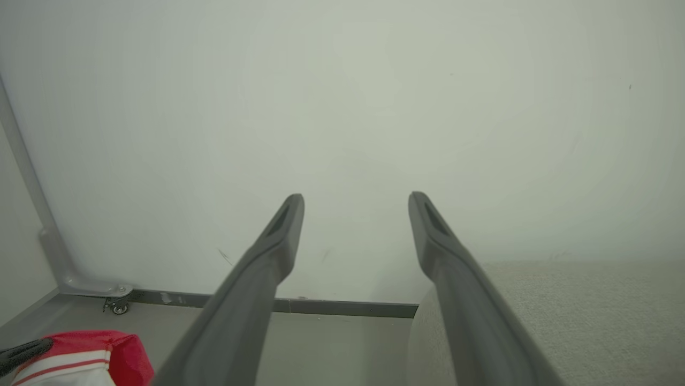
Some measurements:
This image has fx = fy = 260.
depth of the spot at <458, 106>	522 millimeters
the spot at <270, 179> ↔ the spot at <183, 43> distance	319 millimeters
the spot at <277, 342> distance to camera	691 millimeters
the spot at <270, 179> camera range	624 millimeters
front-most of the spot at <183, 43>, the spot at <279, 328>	the spot at <183, 43>
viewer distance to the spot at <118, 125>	600 millimeters
